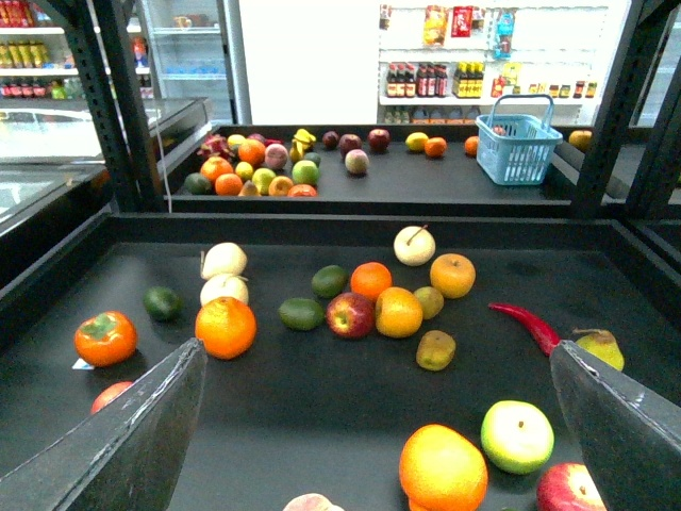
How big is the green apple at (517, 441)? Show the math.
True size: about 8.5 cm
Edge pixels: (517, 401), (517, 474)
Size in pixels = 474 - 401 = 73 px
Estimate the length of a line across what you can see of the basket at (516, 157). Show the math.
True size: about 28.4 cm
Edge pixels: (479, 141), (561, 138)
Size in pixels = sqrt((561 - 479)^2 + (141 - 138)^2) = 82 px
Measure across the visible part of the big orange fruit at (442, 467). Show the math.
True size: about 9.4 cm
Edge pixels: (399, 467), (485, 467)
Size in pixels = 485 - 399 = 86 px
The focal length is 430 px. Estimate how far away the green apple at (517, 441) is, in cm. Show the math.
Distance from the camera = focal length * true size / size in pixels = 430 * 8.5 / 73 = 50.1 cm
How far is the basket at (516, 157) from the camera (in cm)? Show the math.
Distance from the camera = focal length * true size / size in pixels = 430 * 28.4 / 82 = 148.9 cm
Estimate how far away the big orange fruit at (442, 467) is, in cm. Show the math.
Distance from the camera = focal length * true size / size in pixels = 430 * 9.4 / 86 = 47.0 cm
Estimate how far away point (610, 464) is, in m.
0.083
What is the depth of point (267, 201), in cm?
113.3
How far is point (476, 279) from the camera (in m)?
0.918
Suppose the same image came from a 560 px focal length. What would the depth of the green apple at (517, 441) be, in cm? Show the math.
Distance from the camera = focal length * true size / size in pixels = 560 * 8.5 / 73 = 65.2 cm
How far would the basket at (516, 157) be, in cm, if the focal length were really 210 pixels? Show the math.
Distance from the camera = focal length * true size / size in pixels = 210 * 28.4 / 82 = 72.7 cm
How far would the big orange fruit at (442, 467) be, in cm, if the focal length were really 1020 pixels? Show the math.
Distance from the camera = focal length * true size / size in pixels = 1020 * 9.4 / 86 = 111.5 cm
